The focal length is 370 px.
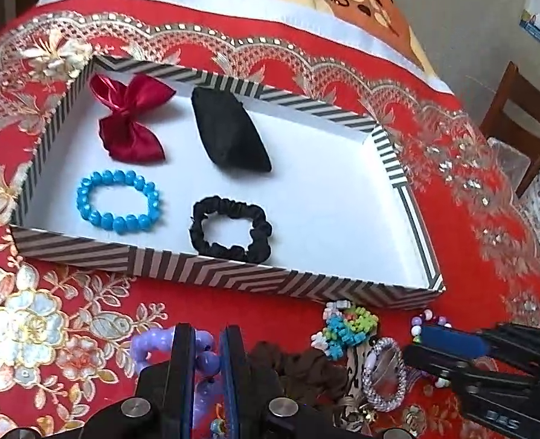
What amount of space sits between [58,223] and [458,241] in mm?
420

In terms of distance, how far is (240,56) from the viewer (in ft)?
1.449

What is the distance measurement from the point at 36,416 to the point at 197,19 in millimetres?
480

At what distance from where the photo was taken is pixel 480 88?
1.053 m

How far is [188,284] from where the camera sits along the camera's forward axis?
0.249 metres

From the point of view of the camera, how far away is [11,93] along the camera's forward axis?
11.87 inches

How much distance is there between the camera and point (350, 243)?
0.331 m

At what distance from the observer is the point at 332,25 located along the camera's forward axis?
0.524 meters

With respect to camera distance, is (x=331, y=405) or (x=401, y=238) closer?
(x=331, y=405)

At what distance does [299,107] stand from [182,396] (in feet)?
1.214

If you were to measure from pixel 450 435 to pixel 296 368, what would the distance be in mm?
169

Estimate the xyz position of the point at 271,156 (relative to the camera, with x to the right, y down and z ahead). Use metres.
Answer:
(0.002, -0.062, 0.365)

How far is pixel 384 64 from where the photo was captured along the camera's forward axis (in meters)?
0.558

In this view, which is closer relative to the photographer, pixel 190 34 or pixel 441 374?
pixel 441 374

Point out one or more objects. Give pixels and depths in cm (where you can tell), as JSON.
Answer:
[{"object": "striped tray", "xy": [210, 269], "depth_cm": 23.0}, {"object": "blue bracelet", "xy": [118, 203]}, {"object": "purple bead bracelet", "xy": [204, 358]}]

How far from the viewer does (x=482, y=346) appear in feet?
0.771

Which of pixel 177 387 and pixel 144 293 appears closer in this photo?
pixel 177 387

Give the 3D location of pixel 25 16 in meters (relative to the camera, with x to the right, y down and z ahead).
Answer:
(-0.306, -0.283, 0.363)
